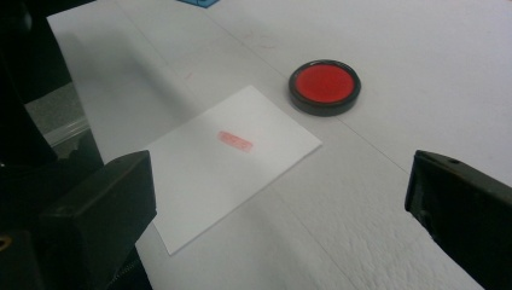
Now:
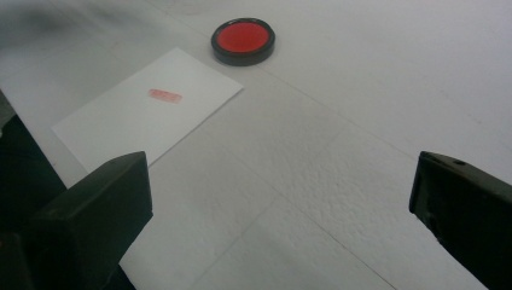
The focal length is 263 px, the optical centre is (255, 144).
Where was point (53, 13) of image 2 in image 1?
[136, 36]
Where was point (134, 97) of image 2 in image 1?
[203, 138]
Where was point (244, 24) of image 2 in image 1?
[327, 67]
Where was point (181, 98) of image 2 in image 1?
[252, 147]
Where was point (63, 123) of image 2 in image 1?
hidden
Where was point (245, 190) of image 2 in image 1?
[318, 278]
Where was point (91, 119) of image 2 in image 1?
[159, 157]
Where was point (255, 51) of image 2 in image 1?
[338, 102]
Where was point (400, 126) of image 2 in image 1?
out of view
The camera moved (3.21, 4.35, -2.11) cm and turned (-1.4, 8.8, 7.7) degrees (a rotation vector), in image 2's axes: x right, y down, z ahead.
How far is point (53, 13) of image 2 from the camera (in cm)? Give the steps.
Match in image 1: (136, 36)
Lens distortion: small
Without the rotation = (136, 36) rotated by (1.4, -8.8, -7.7) degrees = (66, 40)
Shift in y = 40 - 13 = 27 px
Pixels from centre = 40 - 144 = -104 px
Depth = (focal length * move down - pixels from centre * move ahead) / shift = (263 * 4.35 - (-104) * (-2.11)) / 27 = (1144.05 - 219.44) / 27 = 924.61 / 27 = 34.2 cm
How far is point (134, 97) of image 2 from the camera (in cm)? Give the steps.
Match in image 1: (203, 138)
Lens distortion: small
Without the rotation = (203, 138) rotated by (1.4, -8.8, -7.7) degrees = (159, 141)
Shift in y = 141 - 97 = 44 px
Pixels from centre = 141 - 144 = -3 px
Depth = (focal length * move down - pixels from centre * move ahead) / shift = (263 * 4.35 - (-3) * (-2.11)) / 44 = (1144.05 - 6.33) / 44 = 1137.72 / 44 = 25.9 cm
